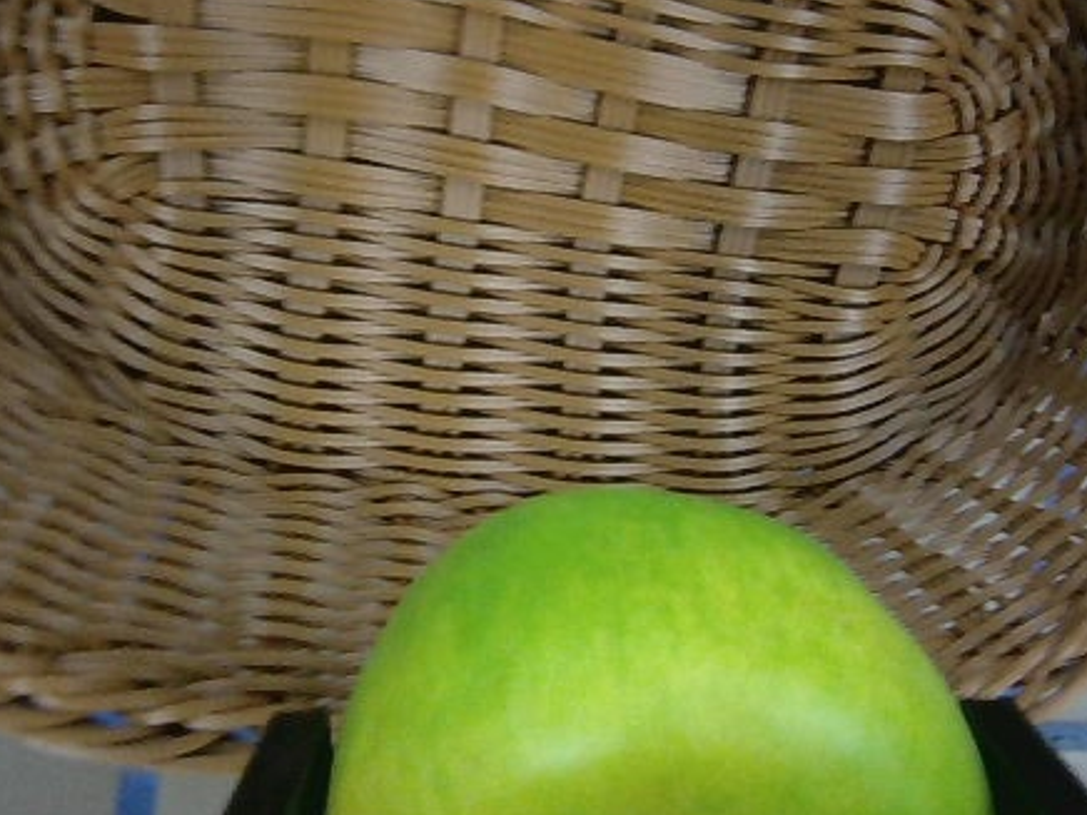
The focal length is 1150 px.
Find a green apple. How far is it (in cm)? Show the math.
Position in the image: (636, 711)
Endpoints: (347, 705), (958, 705)
Apparent size = 958 − 347 = 611 px
True size ≈ 7.6 cm
Depth = focal length × true size / apparent size = 1150 × 7.6 / 611 = 14.3 cm
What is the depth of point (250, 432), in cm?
25.8
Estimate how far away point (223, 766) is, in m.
0.21
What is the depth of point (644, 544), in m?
0.15
